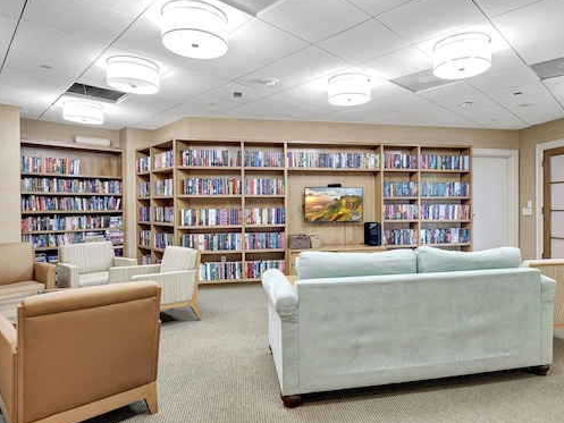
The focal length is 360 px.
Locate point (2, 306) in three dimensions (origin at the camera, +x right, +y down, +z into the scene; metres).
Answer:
(-2.13, 0.73, 2.94)

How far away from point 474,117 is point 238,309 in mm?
4466

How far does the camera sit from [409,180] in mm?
5876

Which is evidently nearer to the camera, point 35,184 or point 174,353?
point 174,353

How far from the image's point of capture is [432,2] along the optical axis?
2326mm

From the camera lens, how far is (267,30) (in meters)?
2.77

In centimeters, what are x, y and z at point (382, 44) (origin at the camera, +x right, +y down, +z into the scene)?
(87, -143, 299)

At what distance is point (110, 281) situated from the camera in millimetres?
3866

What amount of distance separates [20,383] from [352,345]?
167 cm

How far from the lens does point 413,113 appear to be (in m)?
5.18

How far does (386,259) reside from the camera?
2.34m

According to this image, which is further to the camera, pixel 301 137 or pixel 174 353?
pixel 301 137

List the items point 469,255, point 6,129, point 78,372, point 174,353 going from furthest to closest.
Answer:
point 6,129, point 174,353, point 469,255, point 78,372

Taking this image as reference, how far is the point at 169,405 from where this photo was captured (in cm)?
225

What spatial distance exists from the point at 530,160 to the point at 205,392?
626 cm

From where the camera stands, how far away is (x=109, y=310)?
192 centimetres

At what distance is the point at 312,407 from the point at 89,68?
365cm

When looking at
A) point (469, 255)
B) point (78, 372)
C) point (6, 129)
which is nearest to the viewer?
point (78, 372)

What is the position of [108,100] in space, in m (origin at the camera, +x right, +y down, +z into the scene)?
(-2.20, -1.43, 4.76)

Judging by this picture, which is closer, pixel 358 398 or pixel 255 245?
pixel 358 398

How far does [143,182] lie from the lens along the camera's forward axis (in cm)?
617

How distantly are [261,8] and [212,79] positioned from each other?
1.57 m

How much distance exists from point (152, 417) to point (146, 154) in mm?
4856
